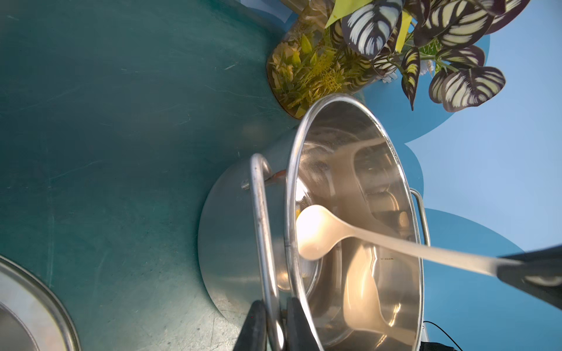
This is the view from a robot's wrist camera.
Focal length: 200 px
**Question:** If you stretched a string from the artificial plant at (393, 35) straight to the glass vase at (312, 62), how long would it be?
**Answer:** 13.8 centimeters.

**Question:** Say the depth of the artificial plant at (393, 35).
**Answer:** 19.8 centimeters.

